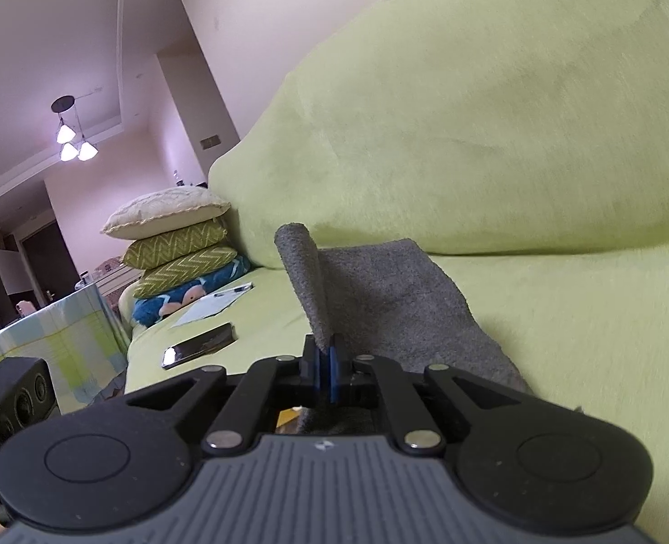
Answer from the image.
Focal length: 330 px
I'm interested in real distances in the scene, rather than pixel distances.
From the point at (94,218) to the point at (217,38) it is 2.73 metres.
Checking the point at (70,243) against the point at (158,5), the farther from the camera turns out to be the point at (70,243).
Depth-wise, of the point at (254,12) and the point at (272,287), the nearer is the point at (272,287).
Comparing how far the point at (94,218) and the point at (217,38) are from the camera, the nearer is the point at (217,38).
